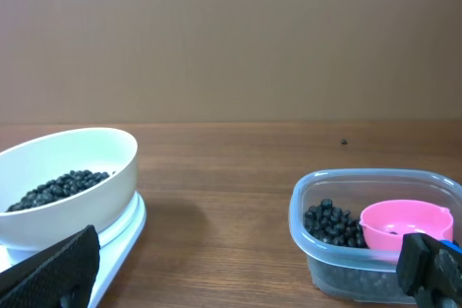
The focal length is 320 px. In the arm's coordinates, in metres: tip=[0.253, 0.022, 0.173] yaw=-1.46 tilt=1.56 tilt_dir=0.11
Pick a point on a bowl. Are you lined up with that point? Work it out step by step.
Bowl: at (42, 190)
Going straight down, the gripper lands: below the picture
Gap right in the picture: about -0.253 m
Gap up in the picture: about 0.226 m
Picture right, in the arm's axes = (cos(yaw), sin(yaw)) = (cos(-1.46), sin(-1.46)) = (0.111, -0.994)
Picture up, in the arm's axes = (-sin(yaw), cos(yaw)) = (0.994, 0.111)
Move = gap right * picture right + gap up * picture up = -0.253 * (0.111, -0.994) + 0.226 * (0.994, 0.111) = (0.197, 0.277) m
Goal = tip + move = (0.253, 0.022) + (0.197, 0.277) = (0.450, 0.299) m
Distance to move = sqrt(0.197^2 + 0.277^2) = 0.340 m
Lined up (within 0.02 m)? 0.340 >= 0.02, so no
